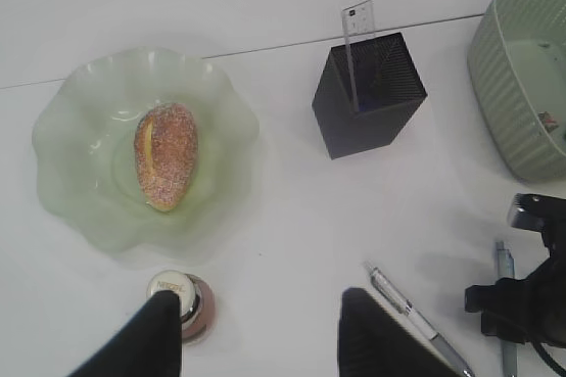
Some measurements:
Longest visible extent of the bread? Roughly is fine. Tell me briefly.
It's 11 centimeters long.
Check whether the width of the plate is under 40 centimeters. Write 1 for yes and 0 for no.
1
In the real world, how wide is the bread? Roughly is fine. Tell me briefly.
It's about 6 centimeters across.
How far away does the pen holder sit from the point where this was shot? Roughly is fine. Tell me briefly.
Maybe 53 centimeters.
